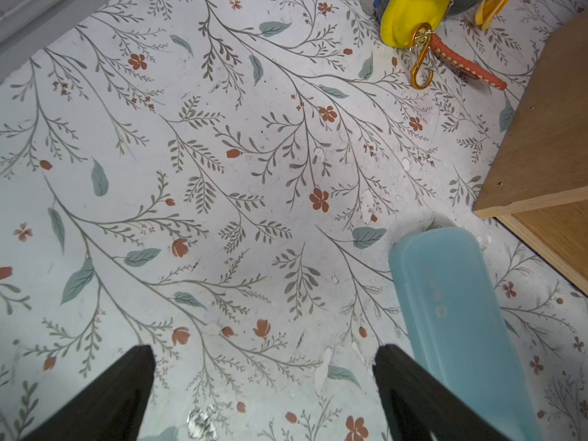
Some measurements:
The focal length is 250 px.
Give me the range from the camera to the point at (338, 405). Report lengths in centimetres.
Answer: around 18 centimetres
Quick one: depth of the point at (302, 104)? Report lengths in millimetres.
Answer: around 215 millimetres
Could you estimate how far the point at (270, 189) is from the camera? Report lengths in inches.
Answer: around 8 inches
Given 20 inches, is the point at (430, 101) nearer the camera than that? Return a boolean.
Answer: true
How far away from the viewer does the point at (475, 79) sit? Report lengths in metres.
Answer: around 0.27 metres
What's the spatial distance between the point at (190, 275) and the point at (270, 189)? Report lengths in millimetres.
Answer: around 84 millimetres
